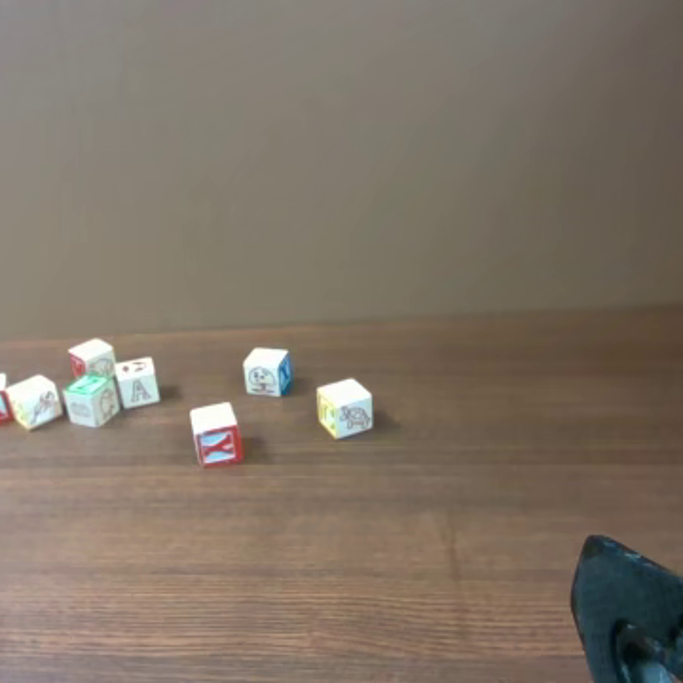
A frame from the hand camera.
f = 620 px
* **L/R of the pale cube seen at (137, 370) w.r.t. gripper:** Left
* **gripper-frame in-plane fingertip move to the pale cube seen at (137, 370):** Left by 11.8 cm and down by 16.5 cm
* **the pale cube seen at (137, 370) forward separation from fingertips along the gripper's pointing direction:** 38.3 cm
